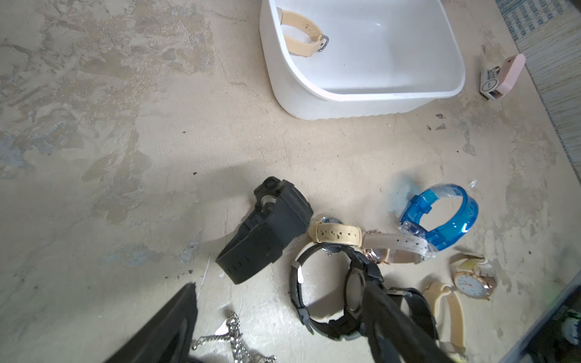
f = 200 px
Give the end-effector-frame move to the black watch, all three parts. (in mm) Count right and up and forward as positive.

(-8, 2, 36)

